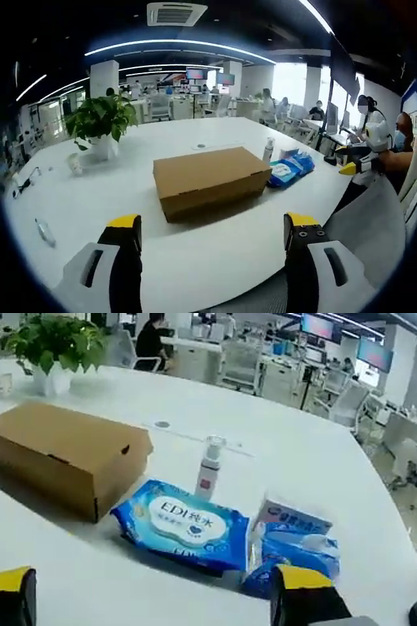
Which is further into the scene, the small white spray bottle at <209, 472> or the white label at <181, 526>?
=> The small white spray bottle
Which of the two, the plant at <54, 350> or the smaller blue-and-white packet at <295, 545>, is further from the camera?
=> The plant
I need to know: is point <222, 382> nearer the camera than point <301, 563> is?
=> No
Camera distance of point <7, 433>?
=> 0.317 m
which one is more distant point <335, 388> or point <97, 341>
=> Point <335, 388>
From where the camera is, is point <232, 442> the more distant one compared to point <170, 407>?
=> No
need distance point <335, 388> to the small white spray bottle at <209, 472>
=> 4.725 m
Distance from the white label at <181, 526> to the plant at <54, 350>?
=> 0.696 m
